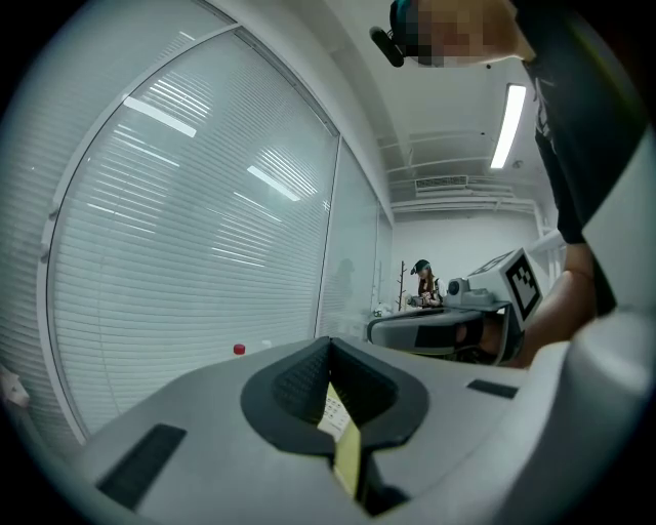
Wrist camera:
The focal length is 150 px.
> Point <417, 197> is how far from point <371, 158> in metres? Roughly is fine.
1.3 m
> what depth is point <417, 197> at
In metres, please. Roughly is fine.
2.5 m
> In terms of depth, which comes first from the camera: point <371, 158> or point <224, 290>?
point <224, 290>
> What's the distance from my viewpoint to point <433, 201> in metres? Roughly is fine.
2.3 m
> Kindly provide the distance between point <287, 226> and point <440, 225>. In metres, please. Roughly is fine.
3.0 m
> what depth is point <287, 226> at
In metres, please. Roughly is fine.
0.7 m
